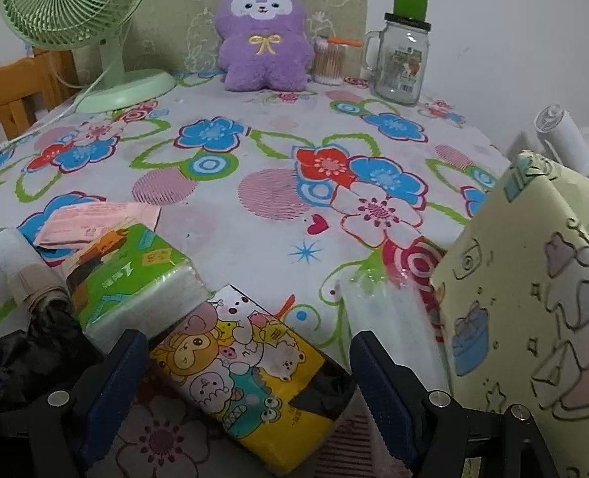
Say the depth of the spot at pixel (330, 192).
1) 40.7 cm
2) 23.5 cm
2
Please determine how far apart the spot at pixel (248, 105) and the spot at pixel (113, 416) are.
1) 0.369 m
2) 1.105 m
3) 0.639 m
1
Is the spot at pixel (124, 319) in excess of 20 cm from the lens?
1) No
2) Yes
1
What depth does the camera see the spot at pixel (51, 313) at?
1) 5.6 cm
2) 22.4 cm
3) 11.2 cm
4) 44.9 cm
3
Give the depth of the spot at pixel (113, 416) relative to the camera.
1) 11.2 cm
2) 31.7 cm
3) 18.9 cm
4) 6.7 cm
4
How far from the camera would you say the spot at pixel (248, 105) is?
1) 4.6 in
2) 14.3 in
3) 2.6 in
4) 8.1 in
2
